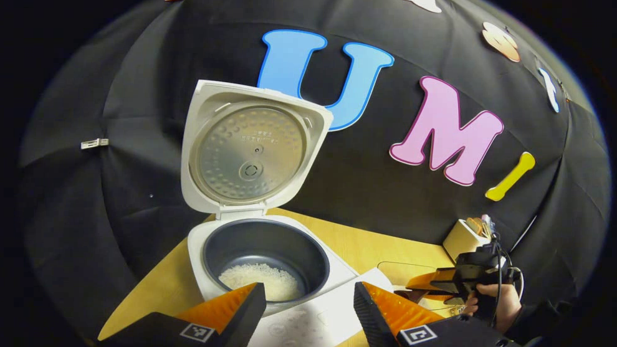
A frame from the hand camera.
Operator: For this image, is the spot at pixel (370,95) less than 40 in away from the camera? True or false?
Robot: True.
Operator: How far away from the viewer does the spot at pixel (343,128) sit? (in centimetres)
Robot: 52.0 cm.
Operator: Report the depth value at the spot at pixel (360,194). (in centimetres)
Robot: 62.5 cm.
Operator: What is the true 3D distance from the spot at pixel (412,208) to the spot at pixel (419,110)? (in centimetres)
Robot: 38.2 cm.
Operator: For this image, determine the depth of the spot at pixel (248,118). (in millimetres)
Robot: 278 mm.
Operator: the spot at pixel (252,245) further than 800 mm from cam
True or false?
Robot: False.
